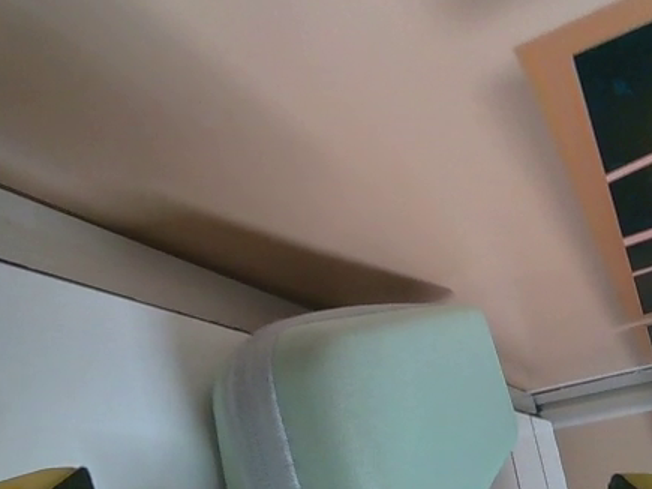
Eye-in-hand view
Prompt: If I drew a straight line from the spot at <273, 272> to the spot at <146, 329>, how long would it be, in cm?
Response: 7.3 cm

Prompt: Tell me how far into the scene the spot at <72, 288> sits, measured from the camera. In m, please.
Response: 0.134 m

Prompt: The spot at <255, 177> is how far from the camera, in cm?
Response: 15.7 cm

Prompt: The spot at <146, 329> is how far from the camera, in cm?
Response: 14.9 cm

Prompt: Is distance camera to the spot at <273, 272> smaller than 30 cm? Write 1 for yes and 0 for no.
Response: 1

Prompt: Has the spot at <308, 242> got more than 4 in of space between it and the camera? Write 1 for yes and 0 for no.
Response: 1

